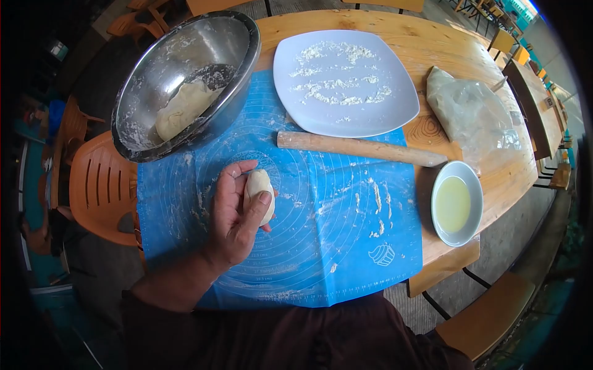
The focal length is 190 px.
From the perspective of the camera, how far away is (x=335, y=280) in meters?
0.245

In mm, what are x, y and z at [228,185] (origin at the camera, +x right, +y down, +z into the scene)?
(-83, 5, 209)

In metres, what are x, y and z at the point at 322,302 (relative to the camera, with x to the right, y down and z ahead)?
(0.033, 0.180, 0.238)

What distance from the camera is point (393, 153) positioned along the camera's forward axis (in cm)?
24.3

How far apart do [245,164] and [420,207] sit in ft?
0.870

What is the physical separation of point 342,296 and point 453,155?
30.9 centimetres

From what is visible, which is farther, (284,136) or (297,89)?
(297,89)

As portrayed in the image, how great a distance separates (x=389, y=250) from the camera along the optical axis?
24.8 cm

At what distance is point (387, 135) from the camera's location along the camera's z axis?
0.271 meters

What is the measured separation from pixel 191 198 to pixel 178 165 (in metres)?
0.065

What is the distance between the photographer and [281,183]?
26.8 cm

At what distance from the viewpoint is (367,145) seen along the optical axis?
9.70 inches

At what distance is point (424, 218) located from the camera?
0.829 feet

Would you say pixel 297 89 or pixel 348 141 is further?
pixel 297 89

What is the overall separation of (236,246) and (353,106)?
25.7 centimetres

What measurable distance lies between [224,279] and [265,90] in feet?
1.032

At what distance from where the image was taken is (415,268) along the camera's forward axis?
24.2 cm

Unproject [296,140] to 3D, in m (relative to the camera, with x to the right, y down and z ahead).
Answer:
(-0.005, -0.055, 0.252)

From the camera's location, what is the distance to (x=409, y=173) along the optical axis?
0.850ft

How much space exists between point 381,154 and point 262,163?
6.73 inches

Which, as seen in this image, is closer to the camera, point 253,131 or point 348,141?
point 348,141
